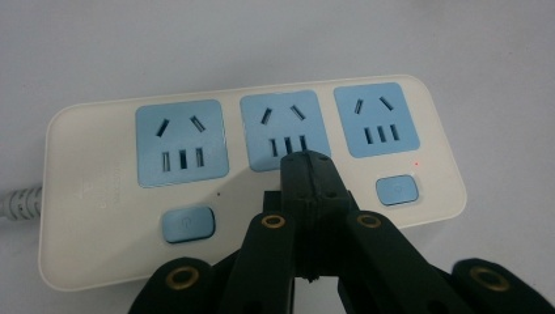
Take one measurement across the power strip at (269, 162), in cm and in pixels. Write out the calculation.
True span ≈ 16.4 cm
Edge pixels: (44, 203), (443, 131)
Span in the image = √((443 - 44)² + (203 - 131)²) = 405 px
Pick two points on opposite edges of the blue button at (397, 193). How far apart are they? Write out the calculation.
True span ≈ 1.1 cm
Edge pixels: (394, 177), (399, 203)
Span in the image = √((399 - 394)² + (203 - 177)²) = 26 px
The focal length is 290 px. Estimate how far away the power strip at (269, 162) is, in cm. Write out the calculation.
Depth = focal length · true span / span in the image = 290 · 16.4 / 405 = 11.7 cm
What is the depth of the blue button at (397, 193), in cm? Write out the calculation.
Depth = focal length · true span / span in the image = 290 · 1.1 / 26 = 12.3 cm
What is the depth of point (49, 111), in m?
0.142
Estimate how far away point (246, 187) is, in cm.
11.0
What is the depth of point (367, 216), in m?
0.074
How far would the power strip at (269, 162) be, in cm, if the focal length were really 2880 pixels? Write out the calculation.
Depth = focal length · true span / span in the image = 2880 · 16.4 / 405 = 116.6 cm
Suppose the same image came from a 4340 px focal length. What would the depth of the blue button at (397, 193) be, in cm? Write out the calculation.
Depth = focal length · true span / span in the image = 4340 · 1.1 / 26 = 183.6 cm
